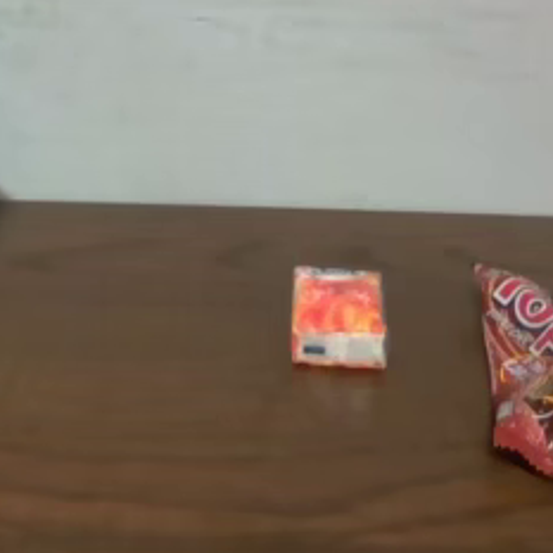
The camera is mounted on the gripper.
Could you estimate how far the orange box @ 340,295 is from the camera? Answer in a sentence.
In this image, the depth of the orange box @ 340,295 is roughly 44.2 centimetres.

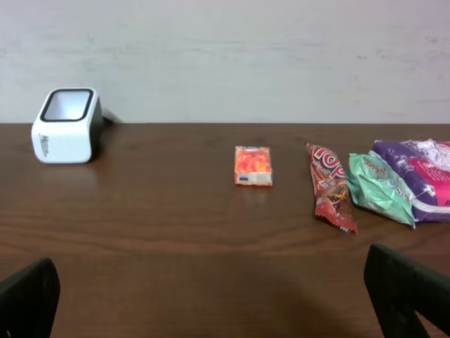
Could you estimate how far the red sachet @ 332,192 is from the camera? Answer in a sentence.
In this image, the depth of the red sachet @ 332,192 is roughly 37.1 centimetres.

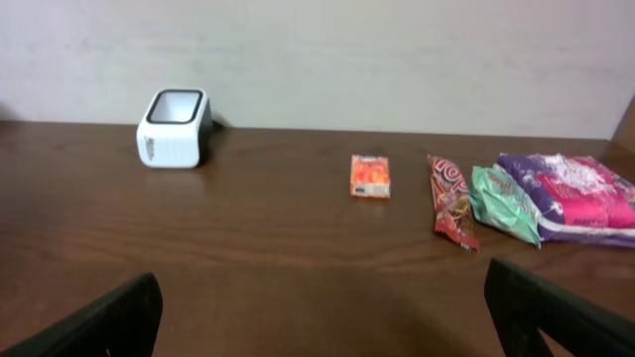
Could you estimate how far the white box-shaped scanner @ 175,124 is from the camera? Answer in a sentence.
In this image, the depth of the white box-shaped scanner @ 175,124 is roughly 45.5 centimetres.

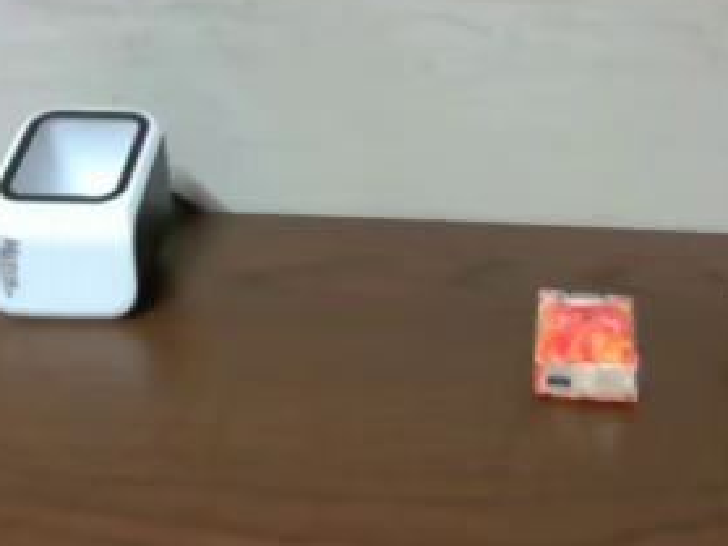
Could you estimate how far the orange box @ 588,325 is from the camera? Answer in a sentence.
In this image, the depth of the orange box @ 588,325 is roughly 43.8 centimetres.

